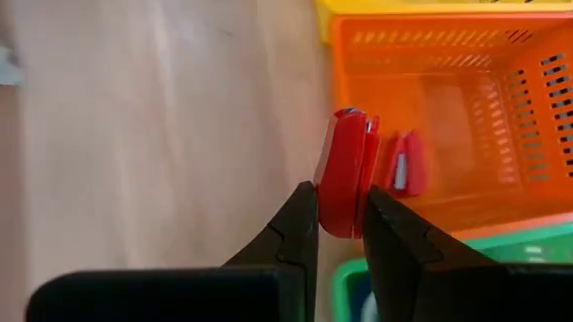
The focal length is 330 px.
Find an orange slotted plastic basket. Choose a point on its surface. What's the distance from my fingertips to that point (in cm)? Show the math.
Where the fingertips would meet: at (344, 196), depth ≈ 10.9 cm
Orange slotted plastic basket: at (482, 80), depth ≈ 23.1 cm
Forward = object depth - fingertip depth = 23.1 - 10.9 = 12.2 cm
Right of the fingertips ≈ 10.9 cm
Down from the fingertips ≈ -6.1 cm
Distance = sqrt(forward^2 + right^2 + down^2) = sqrt(12.2^2 + 10.9^2 + (-6.1)^2) = 17.5 cm
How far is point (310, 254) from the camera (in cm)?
6.8
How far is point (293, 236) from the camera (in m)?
0.069
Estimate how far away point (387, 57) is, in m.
0.196
